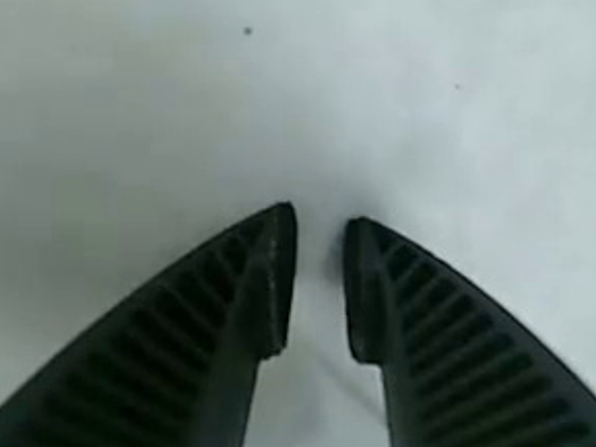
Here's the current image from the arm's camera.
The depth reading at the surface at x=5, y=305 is 14 centimeters.
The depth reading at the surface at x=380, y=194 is 12 centimeters.
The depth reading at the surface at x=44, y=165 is 13 centimeters.
